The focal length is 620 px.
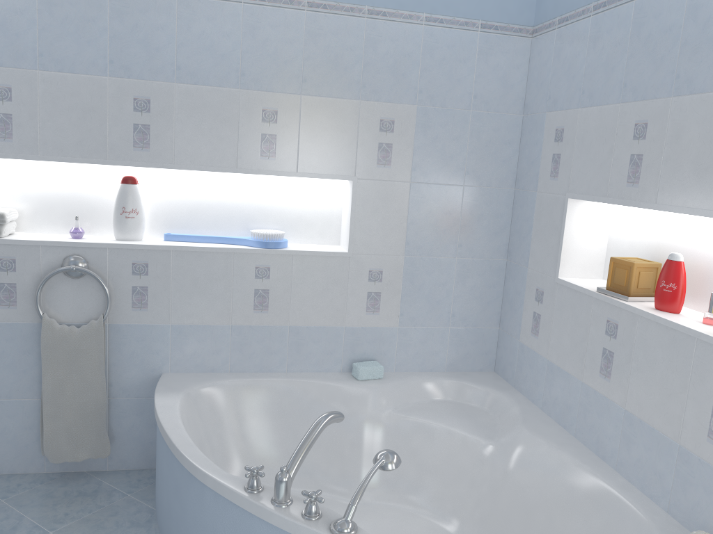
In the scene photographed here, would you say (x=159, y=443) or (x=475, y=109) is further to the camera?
(x=475, y=109)

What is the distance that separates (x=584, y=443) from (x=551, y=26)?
5.51 ft

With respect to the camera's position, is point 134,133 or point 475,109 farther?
point 475,109

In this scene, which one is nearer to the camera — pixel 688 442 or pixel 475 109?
pixel 688 442

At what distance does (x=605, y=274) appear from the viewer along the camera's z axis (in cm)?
247

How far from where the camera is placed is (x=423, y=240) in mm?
2807

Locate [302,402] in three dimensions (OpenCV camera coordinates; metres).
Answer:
(-0.23, 0.59, 2.69)

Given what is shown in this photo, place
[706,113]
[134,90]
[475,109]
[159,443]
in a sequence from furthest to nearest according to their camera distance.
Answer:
[475,109]
[134,90]
[159,443]
[706,113]

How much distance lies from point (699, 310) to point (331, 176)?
1483 mm

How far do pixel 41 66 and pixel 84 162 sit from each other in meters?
0.39

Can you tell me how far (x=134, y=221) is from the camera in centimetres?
262

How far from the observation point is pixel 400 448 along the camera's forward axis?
2.60 m

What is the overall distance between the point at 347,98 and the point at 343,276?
77 centimetres

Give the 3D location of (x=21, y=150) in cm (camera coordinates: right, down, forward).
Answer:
(-130, -45, 240)

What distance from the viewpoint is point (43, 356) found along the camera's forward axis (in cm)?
249

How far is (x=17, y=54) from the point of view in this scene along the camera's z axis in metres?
2.34

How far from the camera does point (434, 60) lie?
2669 mm

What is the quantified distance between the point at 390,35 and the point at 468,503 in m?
1.93

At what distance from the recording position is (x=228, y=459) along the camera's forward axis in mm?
2562

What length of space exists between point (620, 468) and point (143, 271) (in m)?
1.96

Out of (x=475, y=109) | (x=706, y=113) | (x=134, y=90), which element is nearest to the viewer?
(x=706, y=113)

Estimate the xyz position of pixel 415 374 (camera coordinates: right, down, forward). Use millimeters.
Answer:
(275, 502, 2883)

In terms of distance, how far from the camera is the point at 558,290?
246cm
